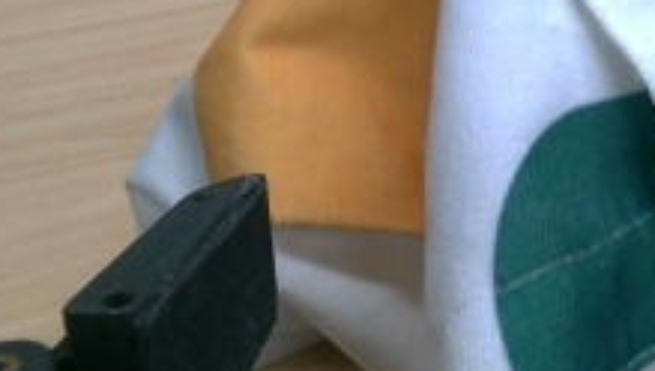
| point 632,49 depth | 113 mm. |
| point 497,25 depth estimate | 116 mm. |
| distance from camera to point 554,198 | 108 mm. |
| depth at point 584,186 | 111 mm. |
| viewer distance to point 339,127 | 165 mm. |
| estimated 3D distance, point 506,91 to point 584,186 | 22 mm. |
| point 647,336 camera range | 112 mm. |
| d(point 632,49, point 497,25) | 26 mm. |
